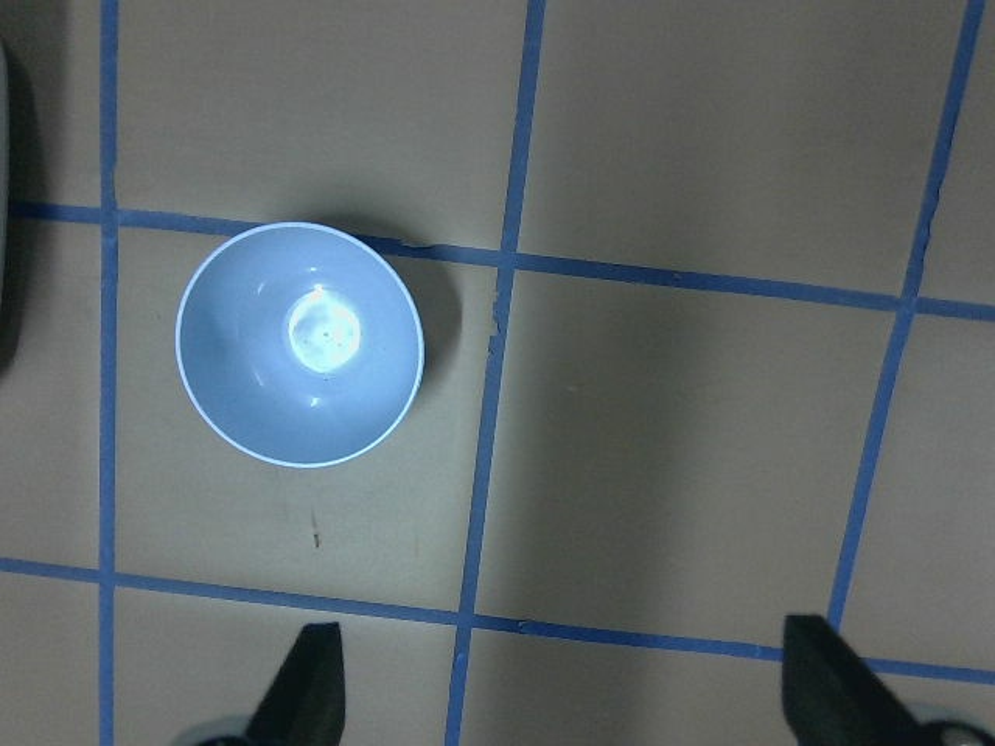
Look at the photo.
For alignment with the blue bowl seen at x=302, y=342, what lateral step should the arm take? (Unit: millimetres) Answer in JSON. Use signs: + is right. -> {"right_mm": -136}
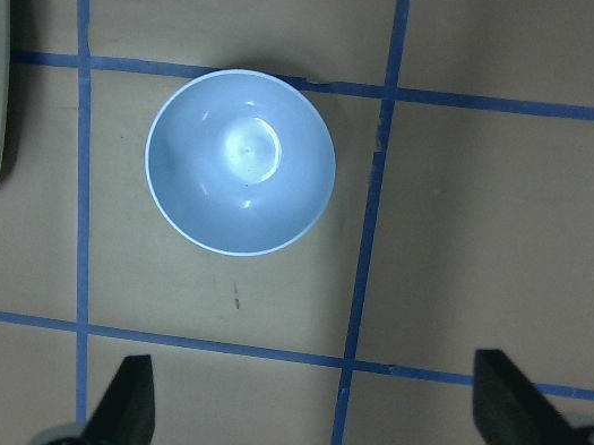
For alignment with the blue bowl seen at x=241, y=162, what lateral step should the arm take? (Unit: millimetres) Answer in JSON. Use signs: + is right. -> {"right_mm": -36}
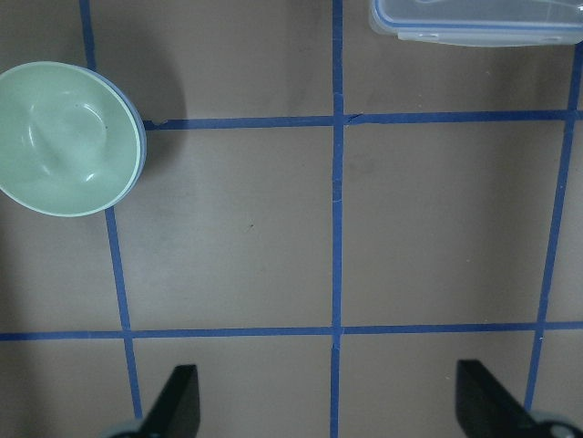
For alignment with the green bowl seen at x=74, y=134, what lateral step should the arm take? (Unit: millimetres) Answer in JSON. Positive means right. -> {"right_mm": -236}
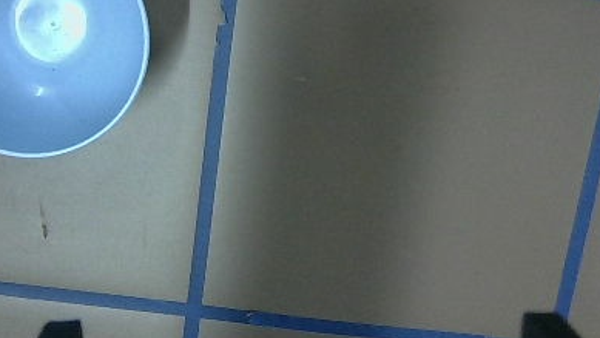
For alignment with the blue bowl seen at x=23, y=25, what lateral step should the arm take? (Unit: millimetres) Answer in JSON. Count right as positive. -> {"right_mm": -146}
